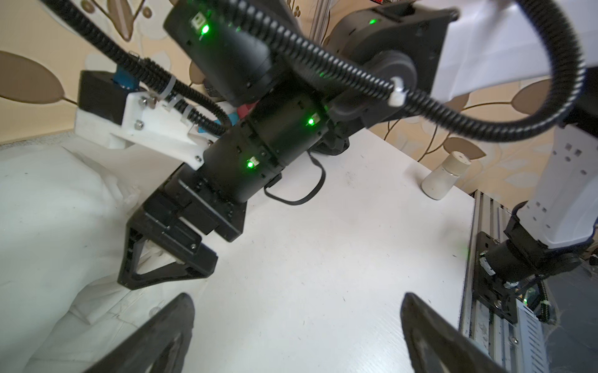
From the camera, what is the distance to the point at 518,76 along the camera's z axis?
0.135m

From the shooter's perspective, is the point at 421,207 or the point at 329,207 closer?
the point at 329,207

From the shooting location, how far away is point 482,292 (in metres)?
0.372

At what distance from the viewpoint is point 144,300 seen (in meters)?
0.247

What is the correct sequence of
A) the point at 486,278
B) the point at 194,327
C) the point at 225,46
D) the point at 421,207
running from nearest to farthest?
the point at 225,46, the point at 194,327, the point at 486,278, the point at 421,207

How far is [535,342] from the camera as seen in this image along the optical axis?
34.4 cm

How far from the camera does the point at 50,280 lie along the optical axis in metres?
0.162

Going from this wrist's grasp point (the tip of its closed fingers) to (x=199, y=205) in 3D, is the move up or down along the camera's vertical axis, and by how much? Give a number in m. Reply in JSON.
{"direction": "up", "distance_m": 0.037}

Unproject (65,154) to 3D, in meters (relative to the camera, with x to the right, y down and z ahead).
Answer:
(-0.236, -0.029, 0.211)

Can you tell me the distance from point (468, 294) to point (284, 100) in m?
0.457

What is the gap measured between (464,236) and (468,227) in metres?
0.040

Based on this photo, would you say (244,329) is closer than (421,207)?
Yes

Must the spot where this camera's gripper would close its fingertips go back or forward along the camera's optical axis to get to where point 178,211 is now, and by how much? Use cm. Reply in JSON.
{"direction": "forward", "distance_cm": 6.0}

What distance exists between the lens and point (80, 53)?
36.2 cm

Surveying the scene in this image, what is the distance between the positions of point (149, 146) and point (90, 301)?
0.212 meters

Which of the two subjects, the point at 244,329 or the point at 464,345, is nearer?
the point at 464,345

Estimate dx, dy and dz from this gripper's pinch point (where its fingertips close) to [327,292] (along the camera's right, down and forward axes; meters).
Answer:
(0.044, 0.098, 0.216)

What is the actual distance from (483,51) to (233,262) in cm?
32.7

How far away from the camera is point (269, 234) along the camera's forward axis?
1.151ft

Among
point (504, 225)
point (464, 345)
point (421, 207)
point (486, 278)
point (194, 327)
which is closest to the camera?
point (464, 345)

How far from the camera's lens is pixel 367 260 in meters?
0.367

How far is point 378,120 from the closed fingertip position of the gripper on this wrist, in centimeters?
10.6

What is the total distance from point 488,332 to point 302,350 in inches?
12.30

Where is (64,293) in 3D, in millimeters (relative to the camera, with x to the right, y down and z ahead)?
(-188, 81, 167)

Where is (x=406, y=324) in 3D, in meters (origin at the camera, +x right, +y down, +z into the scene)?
(0.047, 0.056, 0.090)

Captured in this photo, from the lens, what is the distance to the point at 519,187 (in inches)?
23.09

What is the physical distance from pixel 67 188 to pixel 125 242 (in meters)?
0.105
